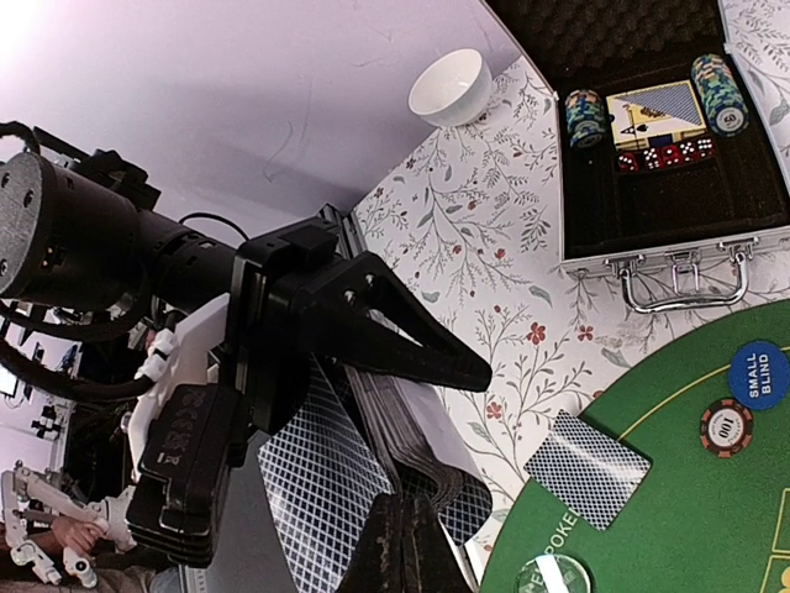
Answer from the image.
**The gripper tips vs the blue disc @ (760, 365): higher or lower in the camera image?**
In the camera image, the gripper tips appear lower than the blue disc @ (760, 365).

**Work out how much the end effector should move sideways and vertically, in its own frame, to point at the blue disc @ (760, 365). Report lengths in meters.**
To center the blue disc @ (760, 365) on the tool axis, the gripper moves 0.251 m to the right and 0.048 m down.

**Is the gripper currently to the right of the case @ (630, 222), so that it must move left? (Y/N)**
N

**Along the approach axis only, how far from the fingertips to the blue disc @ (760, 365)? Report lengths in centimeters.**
10.9 cm or so.

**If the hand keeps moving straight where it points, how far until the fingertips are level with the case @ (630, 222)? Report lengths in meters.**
0.247 m from the fingertips.

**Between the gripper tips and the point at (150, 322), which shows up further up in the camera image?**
The point at (150, 322) is further up in the camera image.

